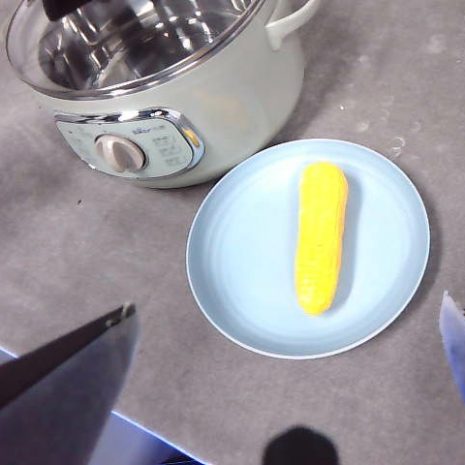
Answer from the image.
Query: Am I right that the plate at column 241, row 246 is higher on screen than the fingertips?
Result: Yes.
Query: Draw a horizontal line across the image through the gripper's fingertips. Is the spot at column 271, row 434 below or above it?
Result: The spot at column 271, row 434 appears below the gripper's fingertips in the image.
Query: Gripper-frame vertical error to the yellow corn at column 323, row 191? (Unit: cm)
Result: Move the gripper 2.6 cm down.
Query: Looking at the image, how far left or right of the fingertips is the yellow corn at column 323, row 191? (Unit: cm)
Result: Should be 2.5 cm to the right.
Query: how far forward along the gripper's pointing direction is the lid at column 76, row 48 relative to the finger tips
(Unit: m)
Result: 0.352 m from the fingertips.
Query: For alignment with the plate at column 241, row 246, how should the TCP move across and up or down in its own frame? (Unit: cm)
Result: Go 4.5 cm to the left and 7.9 cm down.
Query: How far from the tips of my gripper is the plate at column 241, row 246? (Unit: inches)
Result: Something like 10.0 in.
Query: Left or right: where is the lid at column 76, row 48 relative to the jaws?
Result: From what I can see, left.
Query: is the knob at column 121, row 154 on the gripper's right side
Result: no
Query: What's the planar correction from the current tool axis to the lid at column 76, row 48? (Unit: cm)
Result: To center the lid at column 76, row 48 on the tool axis, the gripper moves 21.3 cm to the left and 8.3 cm up.
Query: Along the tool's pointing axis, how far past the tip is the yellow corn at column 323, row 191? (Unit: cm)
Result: The yellow corn at column 323, row 191: 22.8 cm.
